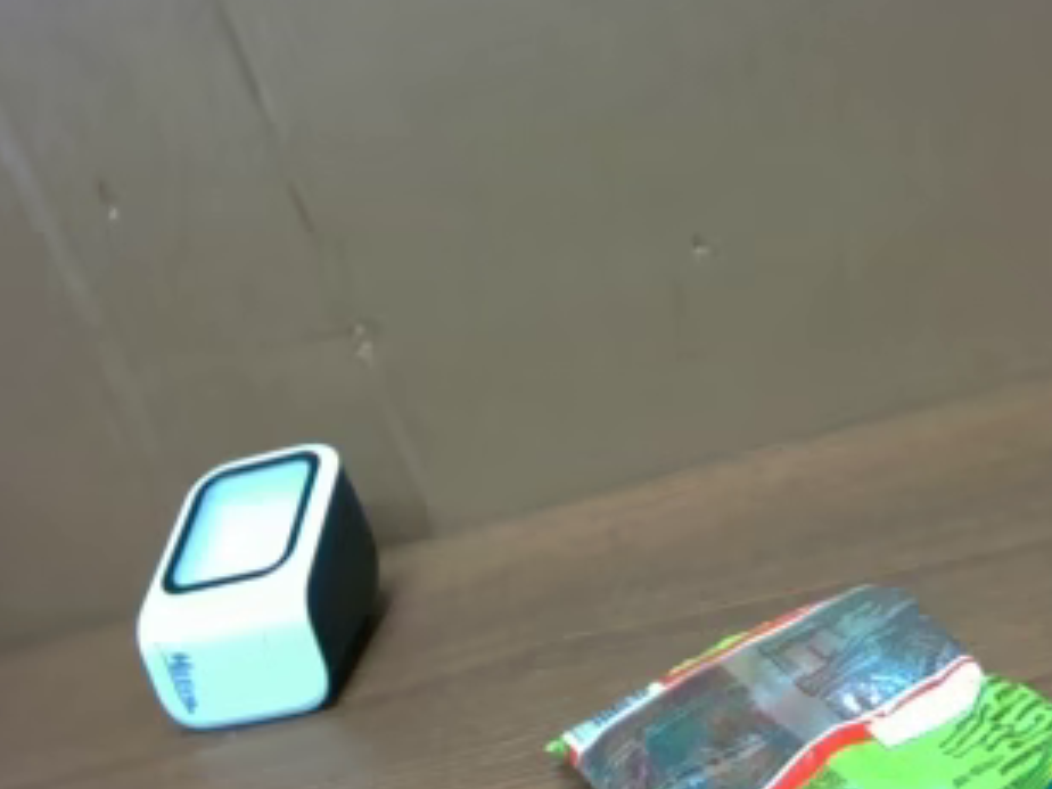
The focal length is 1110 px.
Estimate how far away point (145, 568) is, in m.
0.675
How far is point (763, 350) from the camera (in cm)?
60.7
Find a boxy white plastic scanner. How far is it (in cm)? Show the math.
Location: (254, 616)
Endpoints: (142, 611), (377, 564)
Apparent size = √((377 - 142)² + (611 - 564)²) = 240 px
Real size ≈ 11.4 cm
Depth = focal length × real size / apparent size = 1110 × 11.4 / 240 = 52.7 cm
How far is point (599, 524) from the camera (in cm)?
60.5
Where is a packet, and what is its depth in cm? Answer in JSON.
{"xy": [824, 770], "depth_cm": 33.8}
